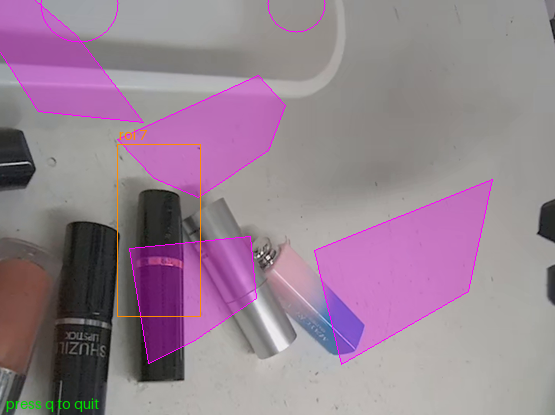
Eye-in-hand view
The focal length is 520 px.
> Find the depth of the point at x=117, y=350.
22.6 centimetres
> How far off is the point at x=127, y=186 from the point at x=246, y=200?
6.9 centimetres
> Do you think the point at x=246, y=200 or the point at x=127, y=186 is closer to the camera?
The point at x=127, y=186
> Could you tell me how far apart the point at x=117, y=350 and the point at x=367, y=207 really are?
19.9 centimetres
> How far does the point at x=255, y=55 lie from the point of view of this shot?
31.3 centimetres
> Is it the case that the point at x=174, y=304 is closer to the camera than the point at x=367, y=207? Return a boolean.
True
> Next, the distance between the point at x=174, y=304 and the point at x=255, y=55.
14.8 centimetres
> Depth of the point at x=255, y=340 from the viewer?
26.2 centimetres
